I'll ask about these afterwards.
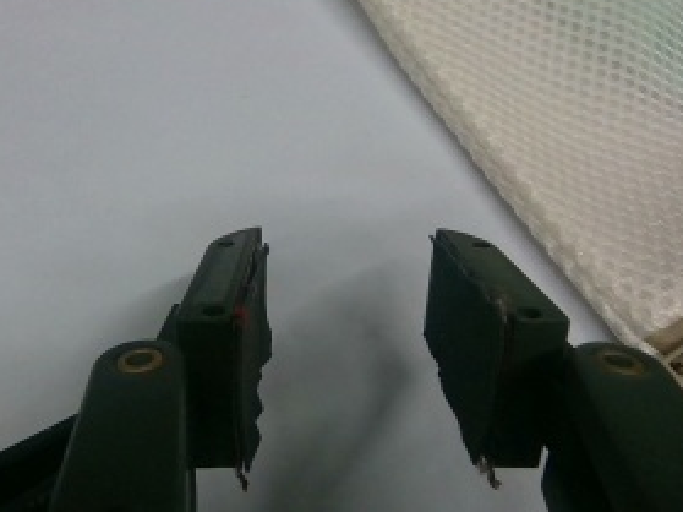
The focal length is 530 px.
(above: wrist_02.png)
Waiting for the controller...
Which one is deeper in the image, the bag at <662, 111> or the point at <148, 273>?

The bag at <662, 111>

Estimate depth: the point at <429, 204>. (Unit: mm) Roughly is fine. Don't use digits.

One hundred forty-one millimetres

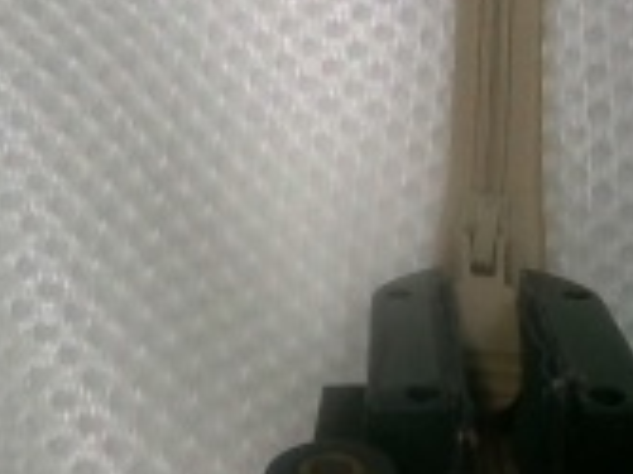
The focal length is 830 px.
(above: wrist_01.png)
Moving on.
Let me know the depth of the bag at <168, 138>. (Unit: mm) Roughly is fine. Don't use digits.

One hundred twenty millimetres

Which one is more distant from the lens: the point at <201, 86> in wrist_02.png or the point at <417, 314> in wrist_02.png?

The point at <201, 86> in wrist_02.png

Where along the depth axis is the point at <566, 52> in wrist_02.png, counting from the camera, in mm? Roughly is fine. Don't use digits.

One hundred seventy millimetres

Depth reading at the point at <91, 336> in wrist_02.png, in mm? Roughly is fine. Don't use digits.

One hundred twelve millimetres

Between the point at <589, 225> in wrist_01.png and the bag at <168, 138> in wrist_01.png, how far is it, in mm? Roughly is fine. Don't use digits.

Fifty-nine millimetres

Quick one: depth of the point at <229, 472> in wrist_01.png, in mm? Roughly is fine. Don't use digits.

One hundred twelve millimetres

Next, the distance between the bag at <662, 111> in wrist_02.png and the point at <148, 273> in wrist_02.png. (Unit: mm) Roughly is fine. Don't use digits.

One hundred fifty-four millimetres

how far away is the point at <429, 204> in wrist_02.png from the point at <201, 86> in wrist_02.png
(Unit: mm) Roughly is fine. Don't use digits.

Seventy-three millimetres

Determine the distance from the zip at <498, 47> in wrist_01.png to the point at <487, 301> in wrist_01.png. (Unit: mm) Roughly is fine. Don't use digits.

Thirty-one millimetres

